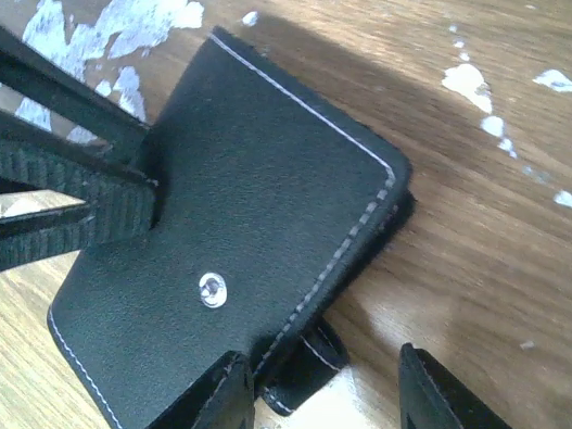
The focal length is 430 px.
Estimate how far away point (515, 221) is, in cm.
9.9
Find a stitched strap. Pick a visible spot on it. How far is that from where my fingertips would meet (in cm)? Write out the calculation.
Where the fingertips would meet: pixel (326, 373), depth ≈ 9.6 cm
Stitched strap: pixel (318, 356), depth ≈ 10.5 cm
Forward = object depth − fingertip depth = 10.5 − 9.6 = 0.9 cm
Right of the fingertips ≈ -0.2 cm
Down from the fingertips ≈ -0.1 cm
Distance = √(forward² + right² + down²) = √(0.9² + (-0.2)² + (-0.1)²) = 0.9 cm
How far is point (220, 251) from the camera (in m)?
0.106
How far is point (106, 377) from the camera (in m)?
0.122
